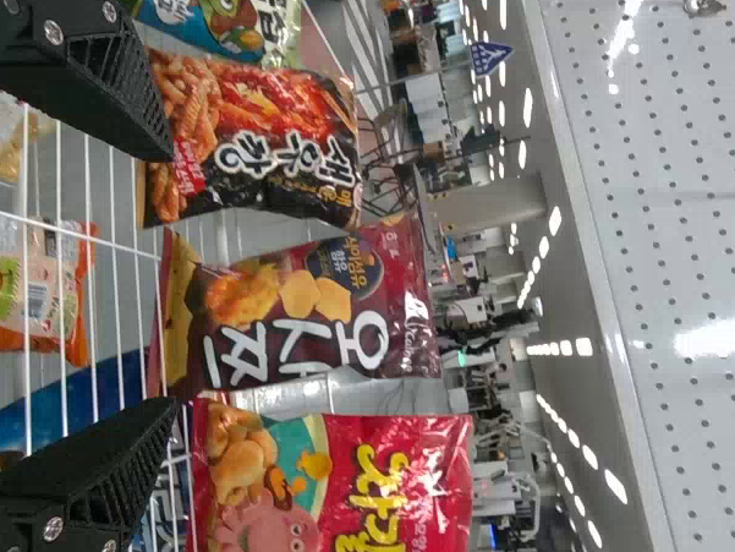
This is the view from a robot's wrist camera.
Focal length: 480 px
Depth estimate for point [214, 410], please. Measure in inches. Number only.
15.6

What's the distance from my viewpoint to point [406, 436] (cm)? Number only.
39.5

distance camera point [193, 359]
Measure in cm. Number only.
37.4

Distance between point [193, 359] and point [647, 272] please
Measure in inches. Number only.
14.7

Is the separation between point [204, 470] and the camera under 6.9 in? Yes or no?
No

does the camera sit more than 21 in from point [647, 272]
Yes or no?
No

